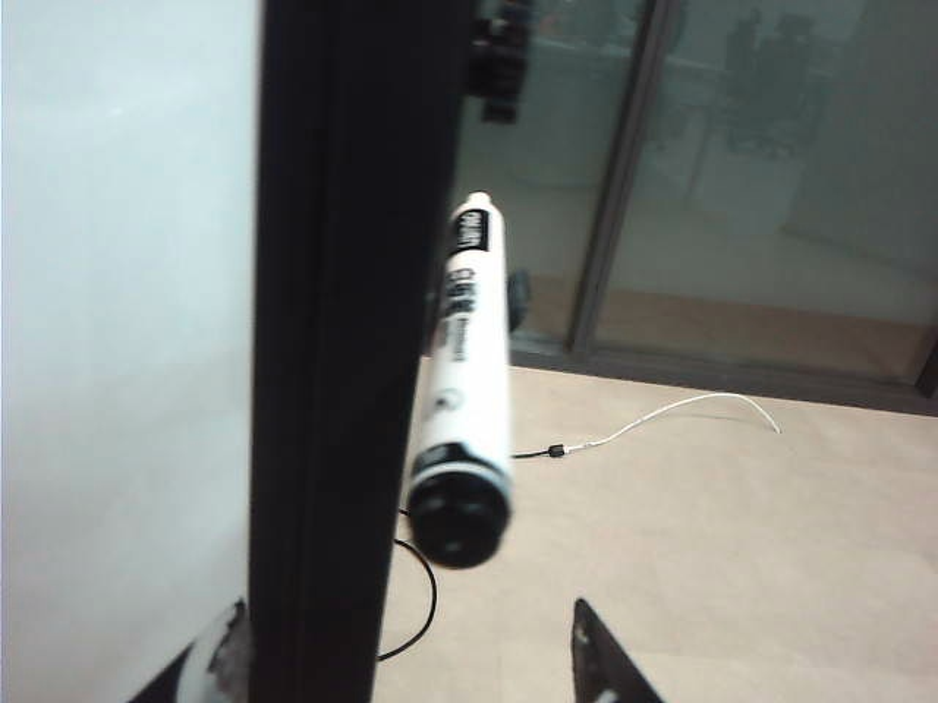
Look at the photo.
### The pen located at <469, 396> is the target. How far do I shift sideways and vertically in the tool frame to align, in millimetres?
7 millimetres to the right; 23 millimetres up

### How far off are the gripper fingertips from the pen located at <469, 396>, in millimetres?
around 31 millimetres

